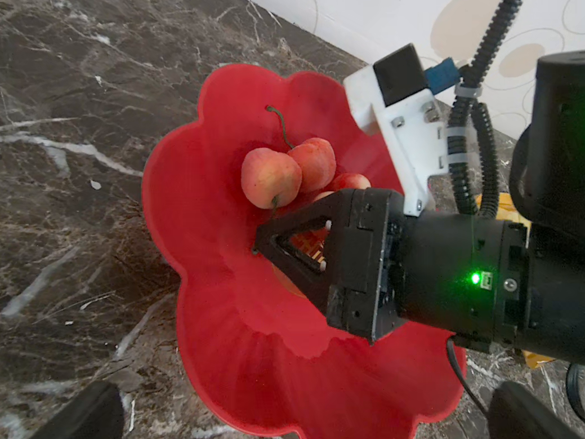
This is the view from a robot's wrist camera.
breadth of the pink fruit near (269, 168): 4.1 cm.
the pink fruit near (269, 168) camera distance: 25.2 cm.
